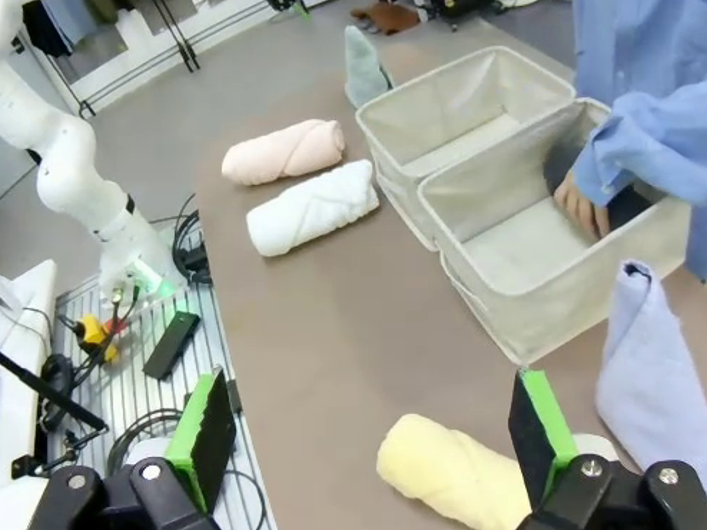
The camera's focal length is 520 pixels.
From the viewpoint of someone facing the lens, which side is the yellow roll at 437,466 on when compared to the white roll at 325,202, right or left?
left
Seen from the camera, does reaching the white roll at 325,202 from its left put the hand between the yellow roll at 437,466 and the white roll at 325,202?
no
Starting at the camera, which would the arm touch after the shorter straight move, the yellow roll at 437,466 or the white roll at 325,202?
the yellow roll
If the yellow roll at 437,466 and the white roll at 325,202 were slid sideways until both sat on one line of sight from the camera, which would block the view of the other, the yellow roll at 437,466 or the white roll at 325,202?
the yellow roll
